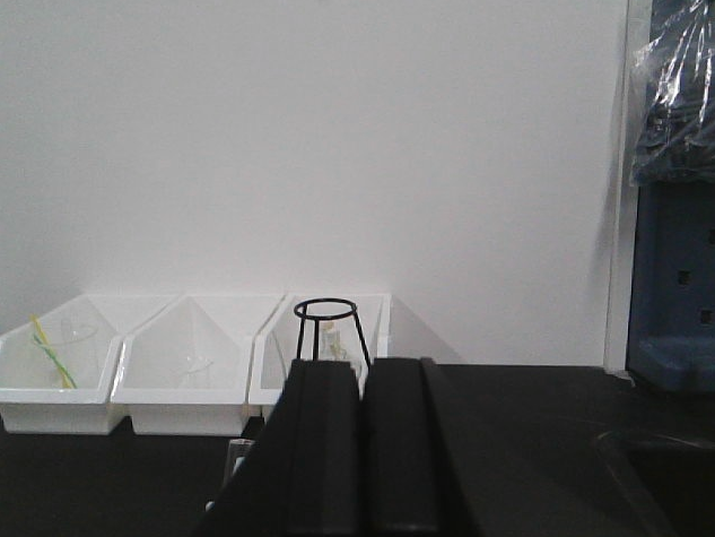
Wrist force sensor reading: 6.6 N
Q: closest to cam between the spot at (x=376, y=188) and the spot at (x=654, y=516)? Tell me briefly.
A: Looks like the spot at (x=654, y=516).
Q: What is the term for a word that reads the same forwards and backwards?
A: A word that reads the same forwards and backwards is called a palindrome.
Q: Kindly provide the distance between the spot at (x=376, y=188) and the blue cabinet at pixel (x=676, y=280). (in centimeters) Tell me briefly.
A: Just about 42.0 centimetres.
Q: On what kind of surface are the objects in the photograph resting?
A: The objects are resting on a flat, black surface.
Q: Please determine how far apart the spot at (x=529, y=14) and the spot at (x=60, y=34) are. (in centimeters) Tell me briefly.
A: I'd say 63.5 centimetres.
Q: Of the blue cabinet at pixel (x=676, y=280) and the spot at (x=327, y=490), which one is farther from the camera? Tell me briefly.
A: The blue cabinet at pixel (x=676, y=280), it's more distant.
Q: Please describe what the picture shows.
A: The picture shows three white bins in a row and a black wire stand in front of a plain pale wall, with a blue structure partly covered in clear plastic at the right and dark gripper fingers in the foreground.
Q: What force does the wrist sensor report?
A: The wrist sensor reports a force of 6.6 N.
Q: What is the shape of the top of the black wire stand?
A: A circular ring
